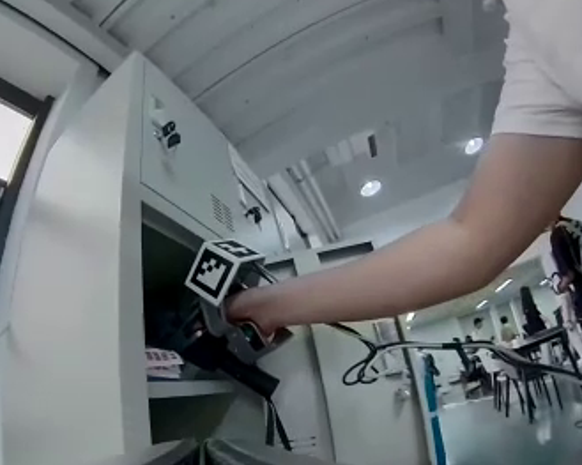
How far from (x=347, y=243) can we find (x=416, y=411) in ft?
1.007

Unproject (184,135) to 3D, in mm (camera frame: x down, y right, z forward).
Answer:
(-205, -199, 518)

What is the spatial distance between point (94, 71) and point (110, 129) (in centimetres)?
117.3

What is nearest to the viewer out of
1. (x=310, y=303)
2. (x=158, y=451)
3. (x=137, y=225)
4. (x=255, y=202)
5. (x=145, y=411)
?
(x=158, y=451)

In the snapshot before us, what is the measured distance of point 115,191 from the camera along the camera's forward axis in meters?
0.274

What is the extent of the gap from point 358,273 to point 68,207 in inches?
17.00

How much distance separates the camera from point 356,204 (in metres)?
6.530

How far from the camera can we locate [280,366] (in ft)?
1.335

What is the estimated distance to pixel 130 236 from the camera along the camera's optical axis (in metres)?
0.248

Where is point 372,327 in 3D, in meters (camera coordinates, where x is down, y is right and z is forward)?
(0.153, 0.143, 0.448)

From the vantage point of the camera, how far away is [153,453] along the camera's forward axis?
0.063m

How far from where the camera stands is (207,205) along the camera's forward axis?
0.467 meters

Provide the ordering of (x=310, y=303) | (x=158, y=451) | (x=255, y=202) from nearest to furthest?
(x=158, y=451), (x=310, y=303), (x=255, y=202)

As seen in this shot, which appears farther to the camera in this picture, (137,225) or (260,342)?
(260,342)

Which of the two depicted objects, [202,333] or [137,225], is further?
[202,333]

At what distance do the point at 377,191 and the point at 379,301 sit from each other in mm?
6350

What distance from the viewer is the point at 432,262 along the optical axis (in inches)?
11.47

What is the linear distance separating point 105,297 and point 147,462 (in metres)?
0.198

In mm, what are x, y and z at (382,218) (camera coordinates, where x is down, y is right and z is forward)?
(-372, 2159, 6708)

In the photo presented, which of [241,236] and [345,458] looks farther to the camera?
[241,236]

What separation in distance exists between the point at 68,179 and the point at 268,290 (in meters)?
0.416

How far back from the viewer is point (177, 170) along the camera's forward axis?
419 millimetres

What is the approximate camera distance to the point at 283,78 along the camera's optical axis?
6.033 ft
